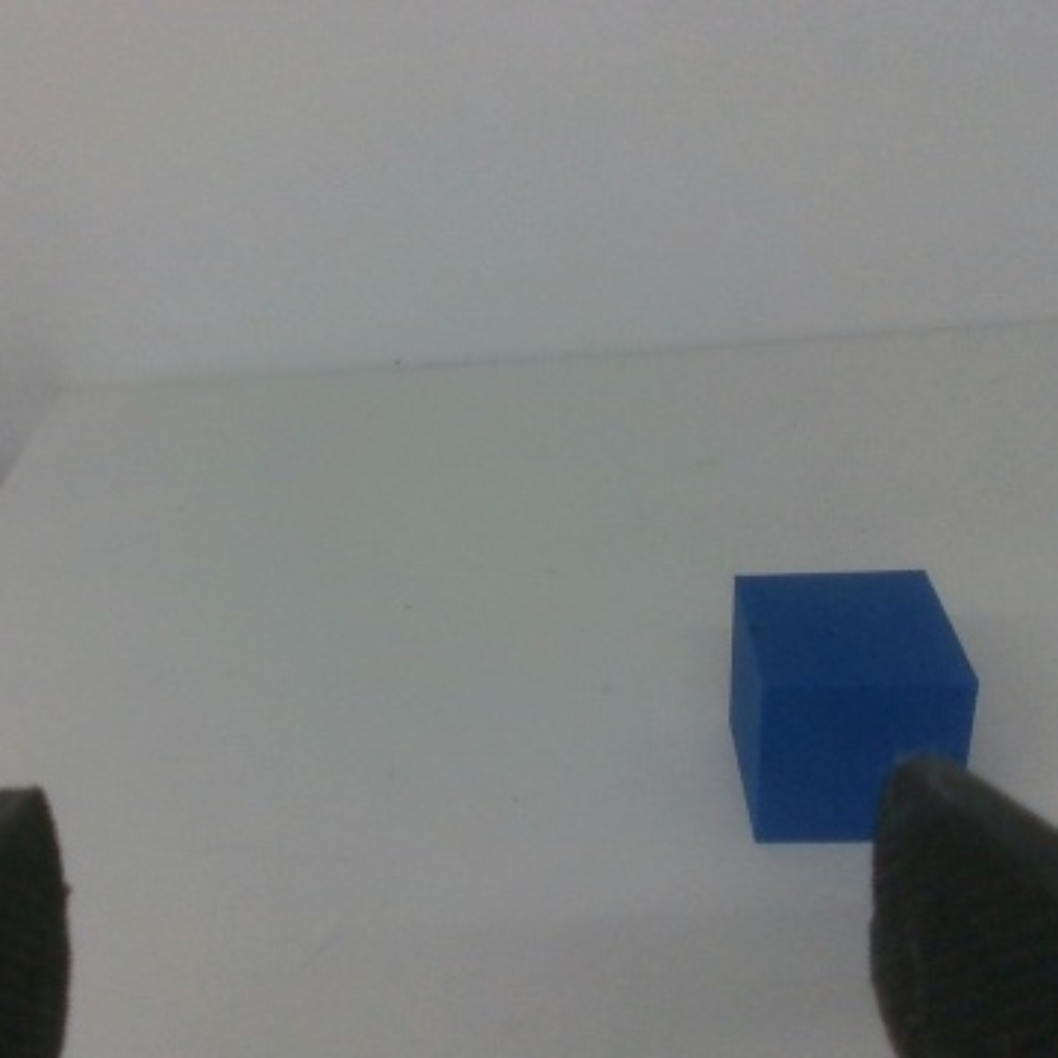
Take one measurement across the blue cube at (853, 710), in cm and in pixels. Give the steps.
True size: about 6.7 cm
Edges: (853, 574), (853, 841)
Apparent size = 841 - 574 = 267 px
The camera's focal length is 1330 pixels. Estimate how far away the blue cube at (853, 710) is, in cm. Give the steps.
Depth = focal length * true size / apparent size = 1330 * 6.7 / 267 = 33.4 cm
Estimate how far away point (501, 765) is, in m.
0.377
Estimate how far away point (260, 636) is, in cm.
44.5
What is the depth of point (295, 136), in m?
0.583
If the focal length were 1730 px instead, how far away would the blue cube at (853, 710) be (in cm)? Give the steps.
Depth = focal length * true size / apparent size = 1730 * 6.7 / 267 = 43.4 cm
